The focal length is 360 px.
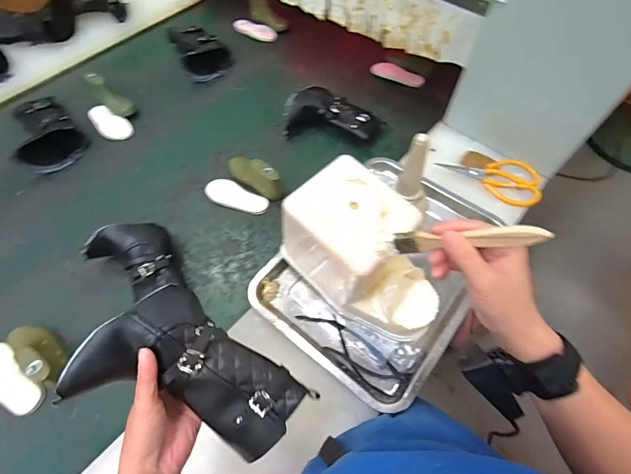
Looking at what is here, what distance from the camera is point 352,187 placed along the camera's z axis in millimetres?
477

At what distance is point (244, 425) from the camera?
347 mm

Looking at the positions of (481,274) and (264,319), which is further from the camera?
(264,319)

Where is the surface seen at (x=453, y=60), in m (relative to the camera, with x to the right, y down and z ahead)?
(0.268, -0.343, 0.699)

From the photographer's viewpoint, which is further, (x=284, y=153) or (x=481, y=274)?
(x=284, y=153)

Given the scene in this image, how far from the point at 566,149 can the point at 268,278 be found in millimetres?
577

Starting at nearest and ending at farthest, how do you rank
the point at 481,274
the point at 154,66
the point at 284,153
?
the point at 481,274 → the point at 284,153 → the point at 154,66

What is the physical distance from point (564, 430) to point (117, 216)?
76.3 centimetres

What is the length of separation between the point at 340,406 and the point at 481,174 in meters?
0.499

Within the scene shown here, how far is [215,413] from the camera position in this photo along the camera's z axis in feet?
1.150

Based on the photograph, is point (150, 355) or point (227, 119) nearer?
point (150, 355)

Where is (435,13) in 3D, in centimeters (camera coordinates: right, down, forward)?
(22.1, -41.2, 66.0)

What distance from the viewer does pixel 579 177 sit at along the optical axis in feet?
5.981

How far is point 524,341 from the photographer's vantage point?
30.6cm

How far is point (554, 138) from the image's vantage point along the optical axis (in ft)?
2.162

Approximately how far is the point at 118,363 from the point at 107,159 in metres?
0.614

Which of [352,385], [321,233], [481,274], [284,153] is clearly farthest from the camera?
[284,153]

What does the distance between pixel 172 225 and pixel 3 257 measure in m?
0.323

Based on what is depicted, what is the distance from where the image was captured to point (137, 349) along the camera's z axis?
337 mm

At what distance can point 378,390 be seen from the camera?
1.694ft

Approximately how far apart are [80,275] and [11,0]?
1022 mm

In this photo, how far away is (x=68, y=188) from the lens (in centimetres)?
75.9

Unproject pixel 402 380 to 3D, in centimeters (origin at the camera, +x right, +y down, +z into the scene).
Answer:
(12.6, 20.7, 52.4)
